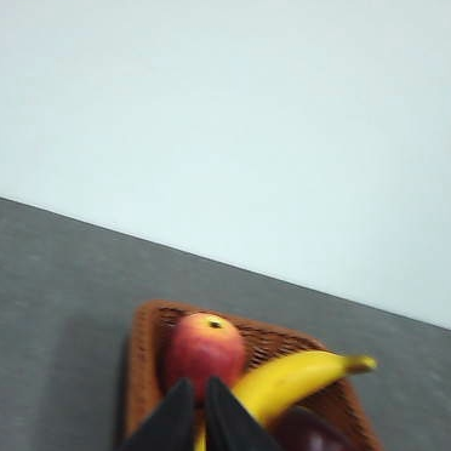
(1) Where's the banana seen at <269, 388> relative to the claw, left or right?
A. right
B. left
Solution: A
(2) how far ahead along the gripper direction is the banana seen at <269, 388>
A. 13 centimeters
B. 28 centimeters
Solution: B
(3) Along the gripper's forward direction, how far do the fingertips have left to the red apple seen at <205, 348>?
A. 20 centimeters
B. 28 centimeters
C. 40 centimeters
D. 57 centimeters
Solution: B
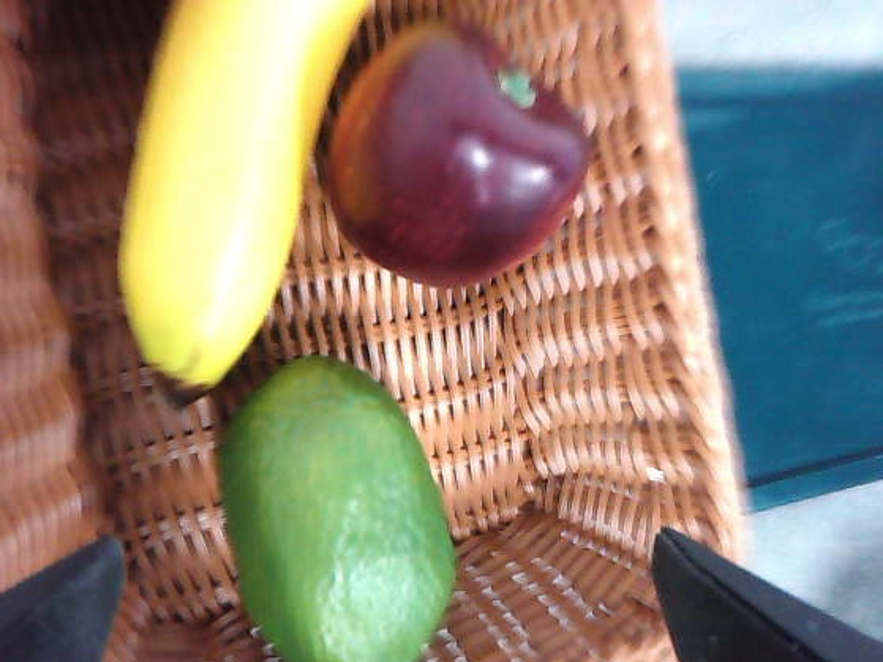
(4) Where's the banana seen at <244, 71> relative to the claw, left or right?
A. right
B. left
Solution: B
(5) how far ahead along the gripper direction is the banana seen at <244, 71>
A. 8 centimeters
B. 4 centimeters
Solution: A
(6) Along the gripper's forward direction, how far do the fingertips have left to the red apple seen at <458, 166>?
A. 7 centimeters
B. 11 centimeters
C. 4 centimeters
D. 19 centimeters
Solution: A
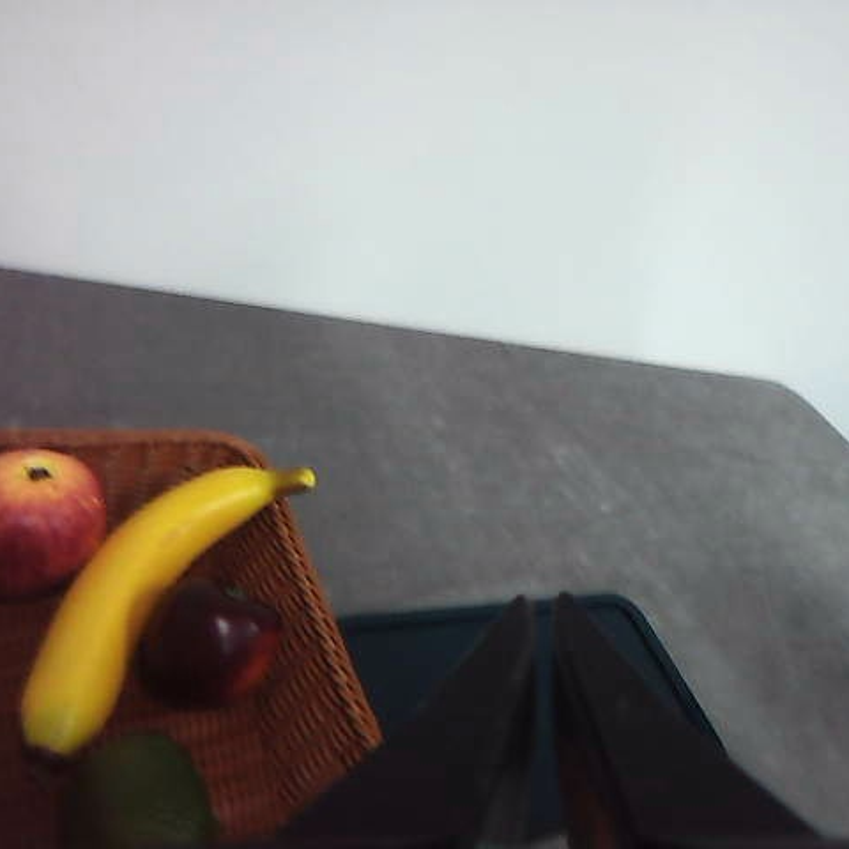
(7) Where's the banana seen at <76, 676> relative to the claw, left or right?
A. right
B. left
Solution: B
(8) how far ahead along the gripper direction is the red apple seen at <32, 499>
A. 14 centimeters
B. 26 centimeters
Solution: B
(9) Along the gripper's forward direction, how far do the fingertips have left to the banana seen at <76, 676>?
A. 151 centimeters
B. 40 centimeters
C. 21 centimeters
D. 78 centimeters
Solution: C
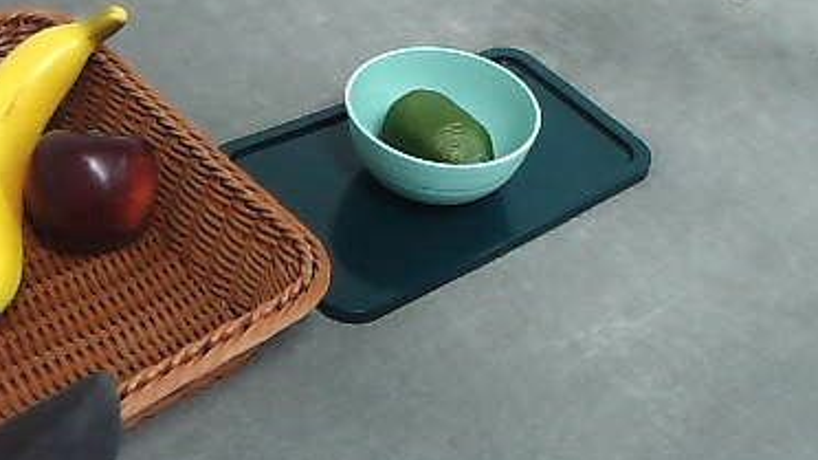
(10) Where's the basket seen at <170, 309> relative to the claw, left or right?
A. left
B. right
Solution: A
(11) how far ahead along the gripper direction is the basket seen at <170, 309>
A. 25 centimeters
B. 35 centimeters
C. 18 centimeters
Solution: B
